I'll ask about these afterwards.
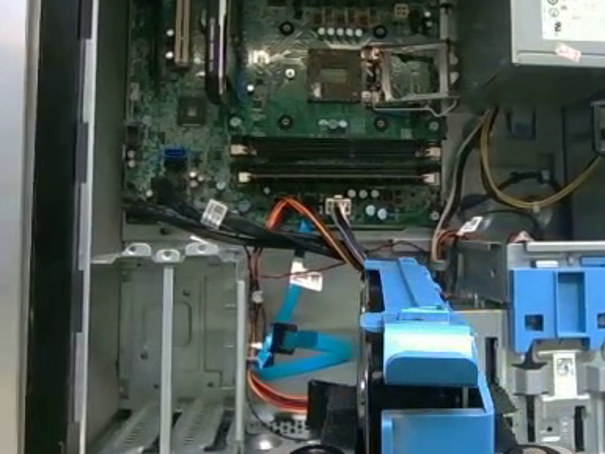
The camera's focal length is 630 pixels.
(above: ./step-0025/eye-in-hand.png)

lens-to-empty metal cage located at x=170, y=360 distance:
35 centimetres.
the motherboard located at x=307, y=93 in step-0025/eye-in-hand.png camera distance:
49 centimetres.
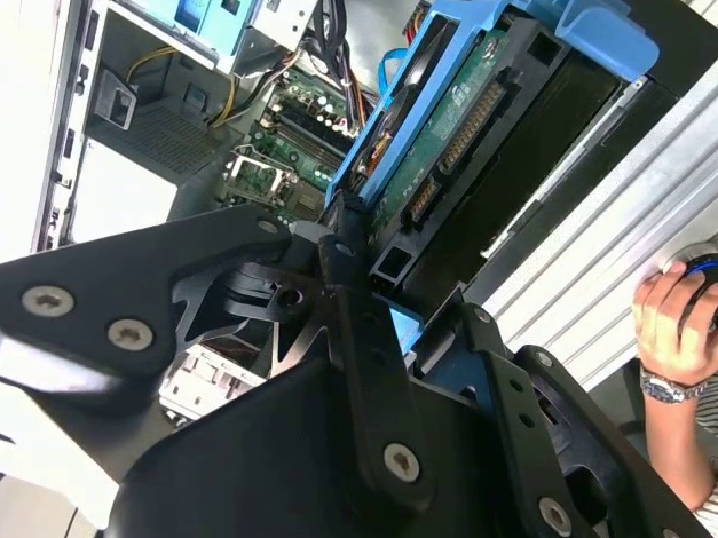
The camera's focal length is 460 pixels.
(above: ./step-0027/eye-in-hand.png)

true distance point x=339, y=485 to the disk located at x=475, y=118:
8 centimetres.
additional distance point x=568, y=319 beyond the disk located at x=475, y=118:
46 centimetres.
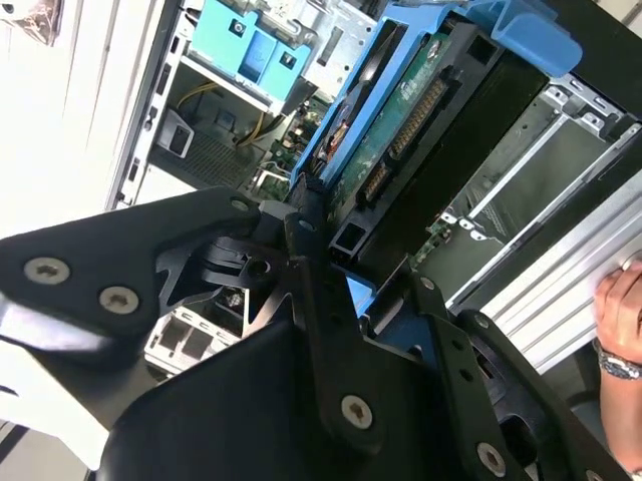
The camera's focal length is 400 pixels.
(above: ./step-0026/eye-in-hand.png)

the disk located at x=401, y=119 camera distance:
11 centimetres.
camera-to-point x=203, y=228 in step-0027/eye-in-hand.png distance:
10 centimetres.
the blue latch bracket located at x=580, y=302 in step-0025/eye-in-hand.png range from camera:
34 centimetres.
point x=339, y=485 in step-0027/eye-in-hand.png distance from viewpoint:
6 centimetres.
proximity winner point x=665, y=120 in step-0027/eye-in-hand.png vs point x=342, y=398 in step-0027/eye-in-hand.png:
Point x=342, y=398 in step-0027/eye-in-hand.png.
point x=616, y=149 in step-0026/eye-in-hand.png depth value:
29 centimetres.
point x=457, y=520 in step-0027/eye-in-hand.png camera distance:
7 centimetres.
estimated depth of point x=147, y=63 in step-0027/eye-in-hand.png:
42 centimetres.
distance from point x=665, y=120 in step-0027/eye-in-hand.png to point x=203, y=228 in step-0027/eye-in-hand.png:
49 centimetres.
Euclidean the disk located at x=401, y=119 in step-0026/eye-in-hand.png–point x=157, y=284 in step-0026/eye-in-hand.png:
8 centimetres.
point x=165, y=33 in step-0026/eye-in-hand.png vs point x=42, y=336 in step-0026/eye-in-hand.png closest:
Point x=42, y=336 in step-0026/eye-in-hand.png.
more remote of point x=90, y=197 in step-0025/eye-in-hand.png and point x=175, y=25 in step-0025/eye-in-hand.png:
Point x=175, y=25 in step-0025/eye-in-hand.png.
